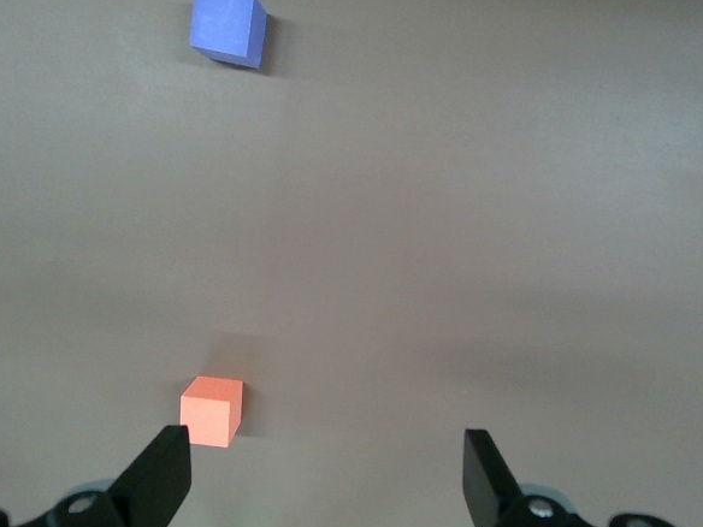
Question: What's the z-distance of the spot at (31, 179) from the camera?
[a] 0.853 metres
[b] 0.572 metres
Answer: b

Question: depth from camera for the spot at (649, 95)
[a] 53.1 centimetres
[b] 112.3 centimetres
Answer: a

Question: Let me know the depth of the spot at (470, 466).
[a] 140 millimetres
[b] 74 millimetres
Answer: a

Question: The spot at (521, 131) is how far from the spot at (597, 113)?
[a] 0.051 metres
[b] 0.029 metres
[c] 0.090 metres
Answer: c

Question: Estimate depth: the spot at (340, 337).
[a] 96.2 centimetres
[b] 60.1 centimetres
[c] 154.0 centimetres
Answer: b

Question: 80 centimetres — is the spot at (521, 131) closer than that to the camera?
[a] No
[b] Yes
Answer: b

